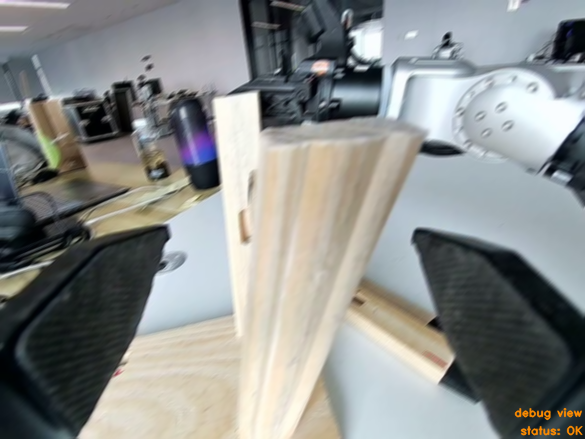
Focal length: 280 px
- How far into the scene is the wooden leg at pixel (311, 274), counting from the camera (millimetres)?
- Around 89 mm
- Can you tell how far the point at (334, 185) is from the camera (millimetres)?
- Around 70 mm
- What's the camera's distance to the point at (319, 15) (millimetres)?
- Around 203 mm
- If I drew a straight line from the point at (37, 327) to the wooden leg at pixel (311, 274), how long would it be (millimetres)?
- Around 65 mm
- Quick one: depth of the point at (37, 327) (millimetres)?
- Around 47 mm
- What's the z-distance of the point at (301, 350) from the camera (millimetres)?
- Around 111 mm
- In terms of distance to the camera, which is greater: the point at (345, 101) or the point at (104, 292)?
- The point at (345, 101)
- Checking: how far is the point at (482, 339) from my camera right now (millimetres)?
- Around 63 mm
